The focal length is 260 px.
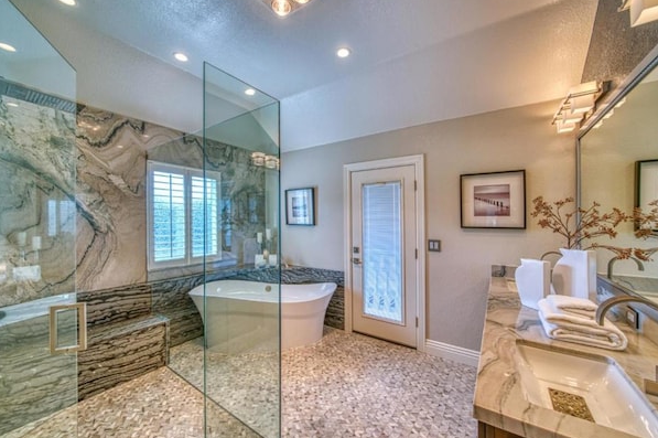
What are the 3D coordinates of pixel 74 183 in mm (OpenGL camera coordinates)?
(-2449, 338, -2445)

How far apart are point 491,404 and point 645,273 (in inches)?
48.4

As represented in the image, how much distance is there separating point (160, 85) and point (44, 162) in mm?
1186

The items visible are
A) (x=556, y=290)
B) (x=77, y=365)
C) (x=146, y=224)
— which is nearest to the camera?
(x=556, y=290)

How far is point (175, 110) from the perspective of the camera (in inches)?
114

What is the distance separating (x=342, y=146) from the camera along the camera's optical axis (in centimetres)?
345

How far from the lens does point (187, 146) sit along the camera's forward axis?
10.8 ft

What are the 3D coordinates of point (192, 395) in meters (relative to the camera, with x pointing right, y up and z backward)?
(-1.17, -1.51, -2.19)

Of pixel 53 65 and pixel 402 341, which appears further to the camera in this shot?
pixel 402 341

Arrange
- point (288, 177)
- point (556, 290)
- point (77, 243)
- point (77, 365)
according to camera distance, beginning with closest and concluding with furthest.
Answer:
point (556, 290)
point (77, 365)
point (77, 243)
point (288, 177)

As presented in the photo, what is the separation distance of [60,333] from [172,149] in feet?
7.02

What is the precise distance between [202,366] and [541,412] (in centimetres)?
281

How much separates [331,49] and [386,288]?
252 cm

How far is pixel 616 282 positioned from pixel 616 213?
16.0 inches

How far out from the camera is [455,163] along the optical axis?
8.94 ft

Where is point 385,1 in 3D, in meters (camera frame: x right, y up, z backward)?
(0.35, 1.35, -1.62)

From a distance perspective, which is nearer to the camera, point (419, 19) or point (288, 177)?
point (419, 19)

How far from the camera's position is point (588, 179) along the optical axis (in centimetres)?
200

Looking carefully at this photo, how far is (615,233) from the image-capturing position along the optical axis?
61.7 inches

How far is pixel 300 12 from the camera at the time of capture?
67.3 inches

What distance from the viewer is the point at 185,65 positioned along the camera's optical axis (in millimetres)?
2356

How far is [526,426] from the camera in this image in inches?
28.5
